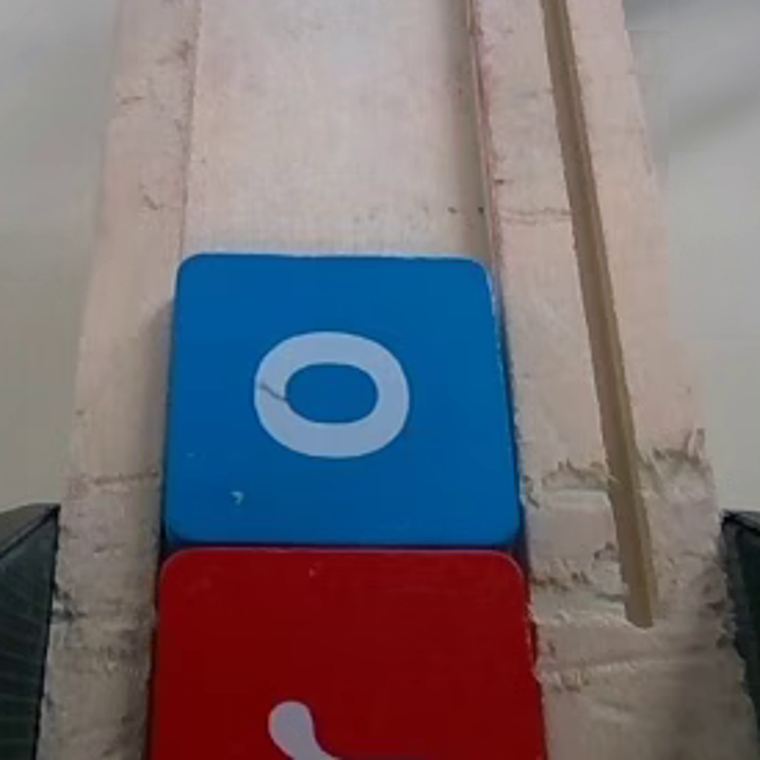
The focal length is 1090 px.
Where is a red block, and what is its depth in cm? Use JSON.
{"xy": [349, 750], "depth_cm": 8.3}
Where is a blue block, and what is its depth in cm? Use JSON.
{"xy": [335, 382], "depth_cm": 10.0}
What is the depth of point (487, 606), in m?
0.09
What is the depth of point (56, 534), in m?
0.10
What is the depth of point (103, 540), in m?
0.10
